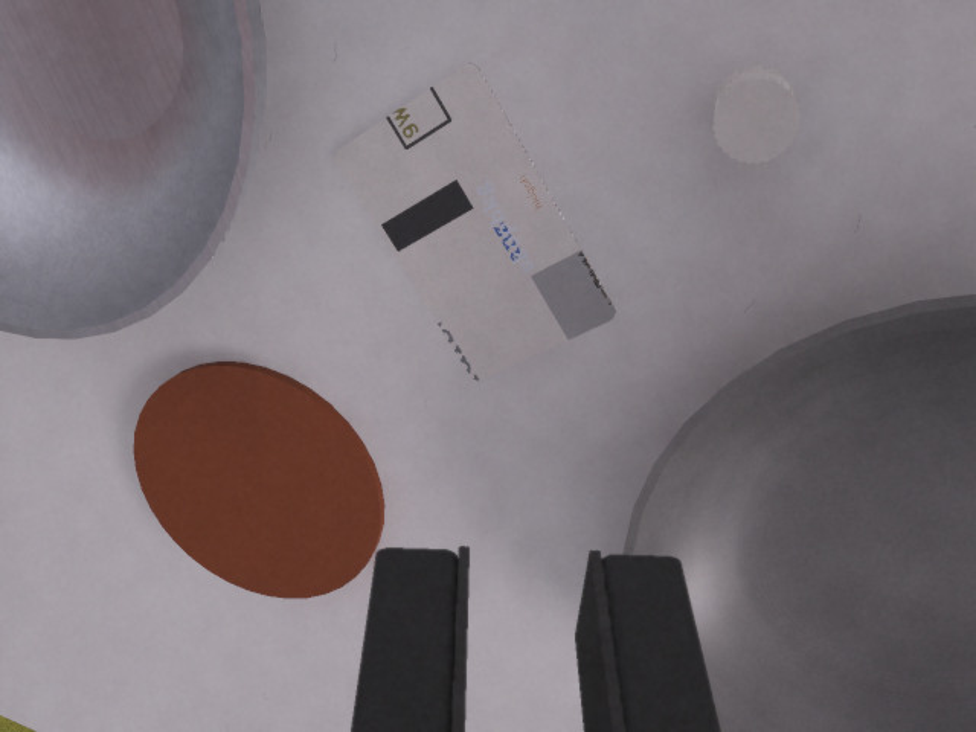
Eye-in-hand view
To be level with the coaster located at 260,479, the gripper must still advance 14 cm.
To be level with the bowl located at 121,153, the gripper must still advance 18 cm.
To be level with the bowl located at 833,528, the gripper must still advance 10 cm.
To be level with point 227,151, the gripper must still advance 15 cm.
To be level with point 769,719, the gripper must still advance 7 cm.
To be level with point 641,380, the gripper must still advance 12 cm.
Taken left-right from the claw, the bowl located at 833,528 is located 10 cm to the right.
